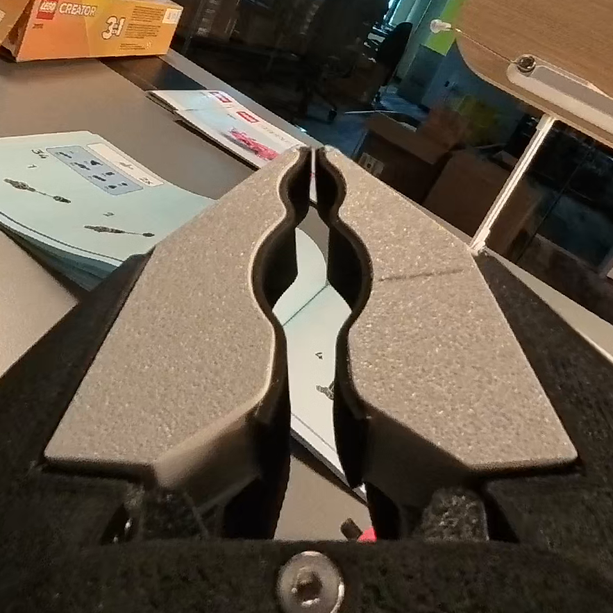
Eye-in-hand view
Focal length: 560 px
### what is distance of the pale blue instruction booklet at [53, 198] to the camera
0.282 m.

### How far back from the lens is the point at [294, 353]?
0.265 m.

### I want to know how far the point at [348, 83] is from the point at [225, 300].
4.995 m.

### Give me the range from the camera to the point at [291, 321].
0.286 m.

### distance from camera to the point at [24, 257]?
0.241 m.

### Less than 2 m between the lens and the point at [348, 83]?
No.

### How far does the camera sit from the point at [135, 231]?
0.276 m.

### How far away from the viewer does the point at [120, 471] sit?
0.069 m.

